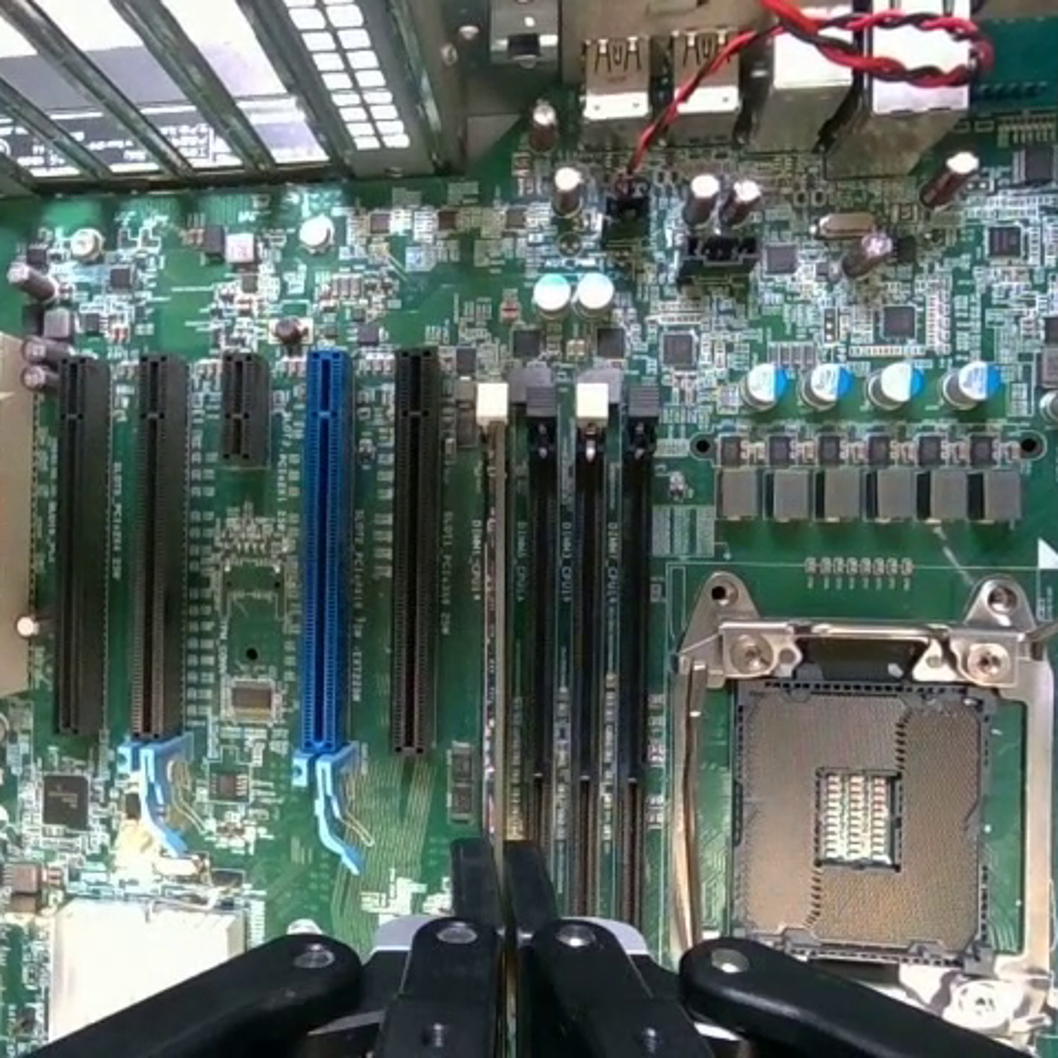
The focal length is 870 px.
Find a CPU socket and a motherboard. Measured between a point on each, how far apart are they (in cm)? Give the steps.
CPU socket: at (871, 818), depth ~ 18.4 cm
Motherboard: at (256, 607), depth ~ 20.7 cm
Offset in the image plane ~ 14.2 cm
Depth offset = 20.7 - 18.4 = 2.3 cm
Total distance = sqrt(offset in the image plane**2 + depth offset**2) = sqrt(14.2**2 + 2.3**2) = 14.4 cm
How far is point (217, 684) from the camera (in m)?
0.208
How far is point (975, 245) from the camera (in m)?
0.183
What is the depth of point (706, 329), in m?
0.192
